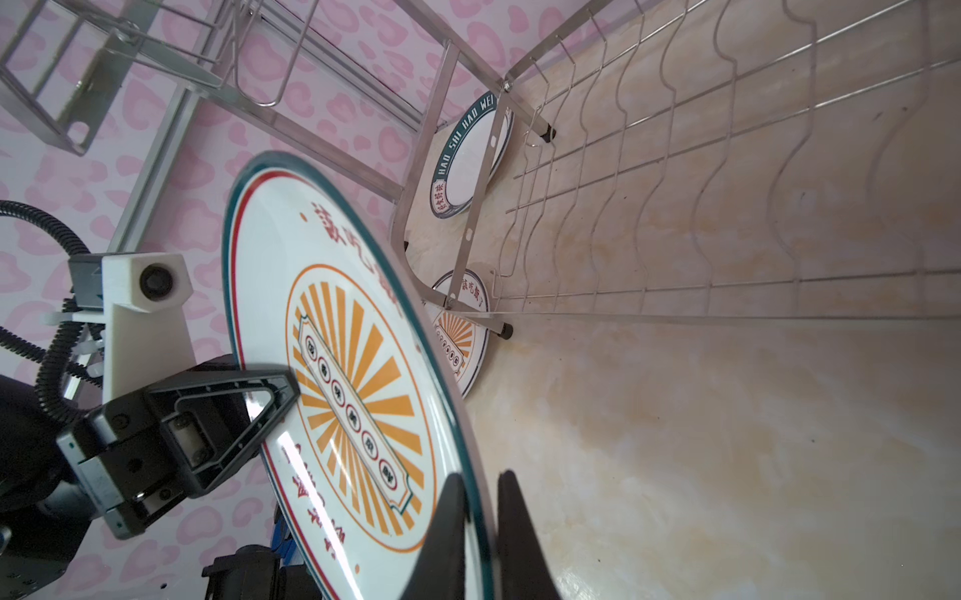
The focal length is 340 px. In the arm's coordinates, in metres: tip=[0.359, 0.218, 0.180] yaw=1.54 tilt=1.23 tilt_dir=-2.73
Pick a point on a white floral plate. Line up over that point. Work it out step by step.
White floral plate: at (362, 453)
Going straight down, the gripper lands at: (706, 504)
Gap right in the image ~ -0.073 m
Gap up in the image ~ 0.019 m
Image right, in the arm's axes = (cos(yaw), sin(yaw)) = (cos(1.54), sin(1.54)) = (0.031, 1.000)
Image up, in the arm's axes = (-sin(yaw), cos(yaw)) = (-1.000, 0.031)
Move = gap right * image right + gap up * image up = -0.073 * (0.031, 1.000) + 0.019 * (-1.000, 0.031) = (-0.021, -0.072) m
New position = tip + move = (0.359, 0.218) + (-0.021, -0.072) = (0.338, 0.146) m
Length of the move = sqrt((-0.021)**2 + (-0.072)**2) = 0.075 m
Lined up before the move (within 0.02 m)? 0.075 >= 0.02, so no
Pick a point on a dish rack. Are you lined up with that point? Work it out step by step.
Dish rack: at (742, 186)
Going straight down, the gripper lands at: (706, 504)
Gap right in the image ~ 0.080 m
Gap up in the image ~ 0.171 m
Image right, in the arm's axes = (cos(yaw), sin(yaw)) = (cos(1.54), sin(1.54)) = (0.031, 1.000)
Image up, in the arm's axes = (-sin(yaw), cos(yaw)) = (-1.000, 0.031)
Move = gap right * image right + gap up * image up = 0.080 * (0.031, 1.000) + 0.171 * (-1.000, 0.031) = (-0.169, 0.085) m
New position = tip + move = (0.359, 0.218) + (-0.169, 0.085) = (0.190, 0.303) m
Length of the move = sqrt((-0.169)**2 + 0.085**2) = 0.189 m
Lined up (within 0.02 m)? 0.189 >= 0.02, so no
